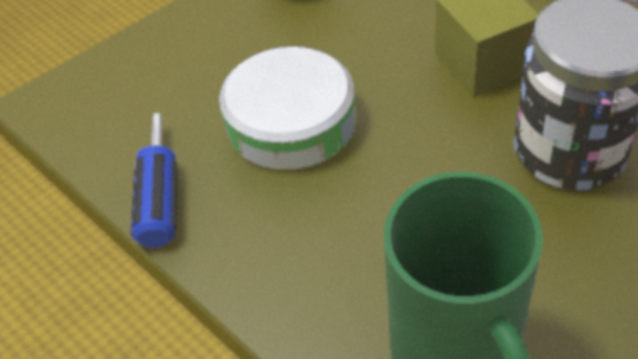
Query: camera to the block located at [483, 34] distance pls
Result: 50.3 cm
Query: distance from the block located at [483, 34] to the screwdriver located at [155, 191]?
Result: 22.6 cm
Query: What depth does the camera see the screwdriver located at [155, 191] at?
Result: 48.2 cm
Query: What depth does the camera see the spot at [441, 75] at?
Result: 55.7 cm
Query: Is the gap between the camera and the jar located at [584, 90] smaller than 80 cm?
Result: Yes
